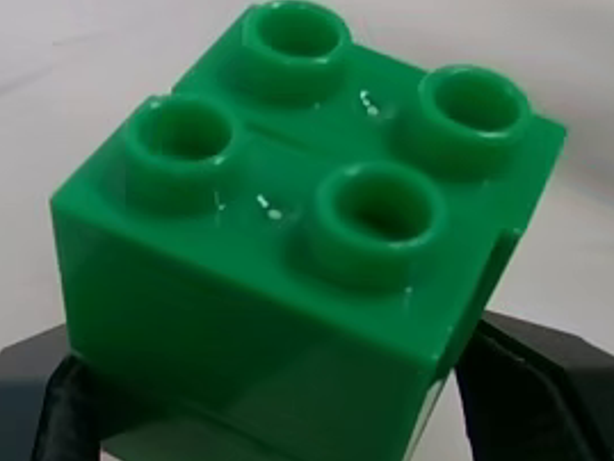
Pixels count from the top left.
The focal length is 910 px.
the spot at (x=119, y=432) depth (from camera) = 0.091 m
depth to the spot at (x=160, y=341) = 0.080 m
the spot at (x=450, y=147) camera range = 0.081 m
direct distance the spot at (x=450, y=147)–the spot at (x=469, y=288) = 0.014 m
